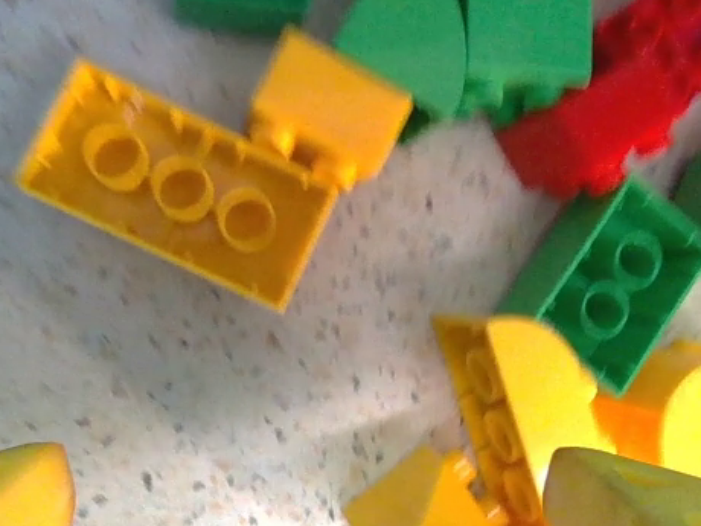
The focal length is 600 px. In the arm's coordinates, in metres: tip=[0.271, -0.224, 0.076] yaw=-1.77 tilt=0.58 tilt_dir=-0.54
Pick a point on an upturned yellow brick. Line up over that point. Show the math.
Upturned yellow brick: pixel (179, 185)
Where the gripper would land: (257, 408)
Gap right in the image ≈ -0.020 m
Gap up in the image ≈ 0.054 m
Image right, in the arm's axes = (cos(yaw), sin(yaw)) = (cos(-1.77), sin(-1.77)) = (-0.198, -0.980)
Image up, in the arm's axes = (-sin(yaw), cos(yaw)) = (0.980, -0.198)
Move = gap right * image right + gap up * image up = -0.020 * (-0.198, -0.980) + 0.054 * (0.980, -0.198) = (0.057, 0.009) m
Target = tip + move = (0.271, -0.224) + (0.057, 0.009) = (0.328, -0.215) m
Length of the move = sqrt(0.057^2 + 0.009^2) = 0.058 m
Lined up to begin with (within 0.02 m)? 0.058 >= 0.02, so no
